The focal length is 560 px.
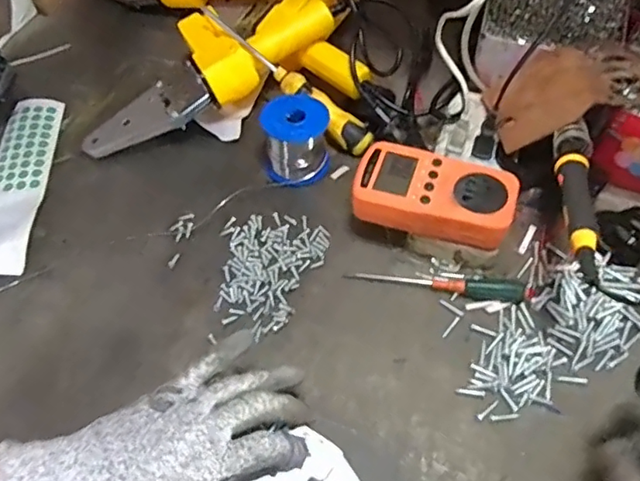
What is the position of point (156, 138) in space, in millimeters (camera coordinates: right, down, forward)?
(-164, -102, 562)

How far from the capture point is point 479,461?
394mm

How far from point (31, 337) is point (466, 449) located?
35.2 centimetres

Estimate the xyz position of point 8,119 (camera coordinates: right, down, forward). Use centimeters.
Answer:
(-33.6, -13.0, 60.1)

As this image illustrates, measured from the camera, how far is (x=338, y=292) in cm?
47.5

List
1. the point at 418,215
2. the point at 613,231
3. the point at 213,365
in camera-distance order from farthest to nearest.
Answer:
the point at 613,231 > the point at 418,215 > the point at 213,365

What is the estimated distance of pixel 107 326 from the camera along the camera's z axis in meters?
0.457

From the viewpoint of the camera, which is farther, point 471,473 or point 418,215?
point 418,215

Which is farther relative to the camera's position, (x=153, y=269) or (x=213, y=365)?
(x=153, y=269)

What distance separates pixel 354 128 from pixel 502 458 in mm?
319

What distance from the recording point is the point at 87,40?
672mm

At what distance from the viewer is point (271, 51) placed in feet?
1.859

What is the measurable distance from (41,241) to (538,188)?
1.497 ft

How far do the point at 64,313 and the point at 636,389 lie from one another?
0.454 meters

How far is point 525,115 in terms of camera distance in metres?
0.491

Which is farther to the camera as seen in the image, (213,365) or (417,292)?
(417,292)

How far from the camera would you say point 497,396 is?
1.362ft

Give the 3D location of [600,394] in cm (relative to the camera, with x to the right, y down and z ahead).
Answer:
(20.8, 11.4, 41.5)

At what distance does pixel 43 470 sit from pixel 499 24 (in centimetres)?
53.7

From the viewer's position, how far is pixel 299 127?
0.504 m

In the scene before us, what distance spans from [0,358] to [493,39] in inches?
20.22

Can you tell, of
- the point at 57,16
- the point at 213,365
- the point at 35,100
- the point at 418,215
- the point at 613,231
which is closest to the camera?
the point at 213,365

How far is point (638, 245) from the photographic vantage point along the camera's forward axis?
0.484 m
